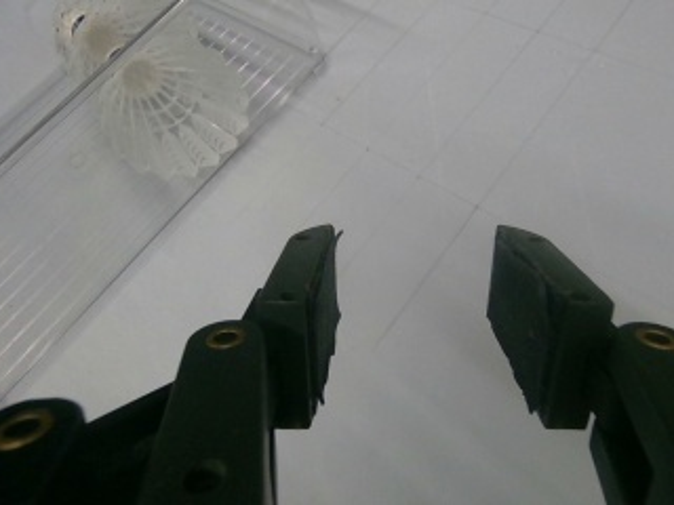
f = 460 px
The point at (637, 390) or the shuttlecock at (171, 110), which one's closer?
The point at (637, 390).

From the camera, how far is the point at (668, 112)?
187 millimetres.

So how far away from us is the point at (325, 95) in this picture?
240 millimetres.

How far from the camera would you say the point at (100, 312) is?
218 millimetres.

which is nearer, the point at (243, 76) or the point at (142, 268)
The point at (142, 268).

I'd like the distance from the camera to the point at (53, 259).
236 millimetres.

